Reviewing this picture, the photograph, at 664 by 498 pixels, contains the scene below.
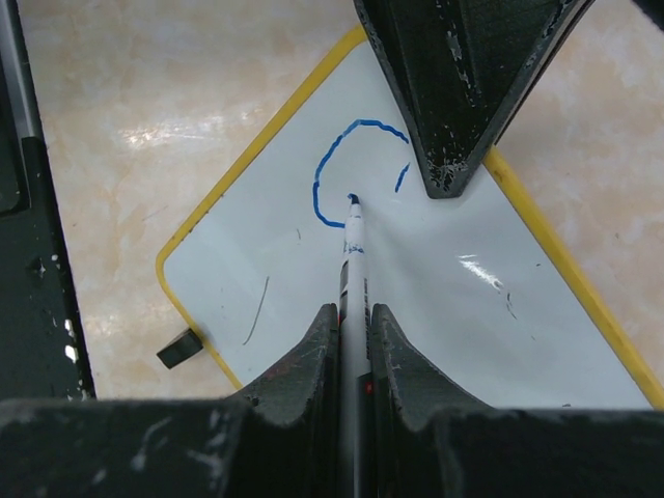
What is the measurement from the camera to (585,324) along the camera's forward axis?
0.493 ft

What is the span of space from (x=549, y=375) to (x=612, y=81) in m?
0.30

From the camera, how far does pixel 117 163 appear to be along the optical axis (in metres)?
0.32

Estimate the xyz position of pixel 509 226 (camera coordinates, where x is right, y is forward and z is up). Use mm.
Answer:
(62, 152, 8)

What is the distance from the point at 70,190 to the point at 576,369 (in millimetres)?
320

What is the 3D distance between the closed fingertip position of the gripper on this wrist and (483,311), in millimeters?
55

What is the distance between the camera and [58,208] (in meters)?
0.32

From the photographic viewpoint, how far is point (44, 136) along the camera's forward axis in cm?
31.8

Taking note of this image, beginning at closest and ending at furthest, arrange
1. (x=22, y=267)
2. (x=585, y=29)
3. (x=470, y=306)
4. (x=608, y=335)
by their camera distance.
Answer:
(x=608, y=335), (x=470, y=306), (x=22, y=267), (x=585, y=29)

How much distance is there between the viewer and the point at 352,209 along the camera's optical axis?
176 mm

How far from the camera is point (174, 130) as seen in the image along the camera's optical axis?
1.062 feet

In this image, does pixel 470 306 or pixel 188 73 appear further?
pixel 188 73

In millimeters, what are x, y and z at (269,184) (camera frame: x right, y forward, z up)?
(-28, 206, 29)

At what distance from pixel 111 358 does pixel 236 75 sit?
21.3 cm

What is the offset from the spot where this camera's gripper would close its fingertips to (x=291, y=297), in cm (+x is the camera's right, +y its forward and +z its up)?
(-2.9, 7.8, -0.3)

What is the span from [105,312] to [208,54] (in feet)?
0.63

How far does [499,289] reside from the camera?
0.16 metres

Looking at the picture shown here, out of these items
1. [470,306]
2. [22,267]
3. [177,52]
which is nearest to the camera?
[470,306]

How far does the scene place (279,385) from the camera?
0.08 metres

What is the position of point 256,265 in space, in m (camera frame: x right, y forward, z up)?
(-0.037, 0.231, -0.008)

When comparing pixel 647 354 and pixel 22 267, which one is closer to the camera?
pixel 22 267

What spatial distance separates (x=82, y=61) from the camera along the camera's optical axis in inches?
12.75

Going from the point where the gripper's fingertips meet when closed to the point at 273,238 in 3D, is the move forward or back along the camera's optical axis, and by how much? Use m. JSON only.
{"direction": "forward", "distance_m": 0.068}

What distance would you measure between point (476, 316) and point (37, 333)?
11.03 inches

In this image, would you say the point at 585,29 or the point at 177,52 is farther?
the point at 585,29

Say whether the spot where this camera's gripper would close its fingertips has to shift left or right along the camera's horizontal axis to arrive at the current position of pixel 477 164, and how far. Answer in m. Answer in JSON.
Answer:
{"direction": "right", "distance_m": 0.039}

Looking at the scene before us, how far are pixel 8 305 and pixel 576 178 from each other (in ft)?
1.35
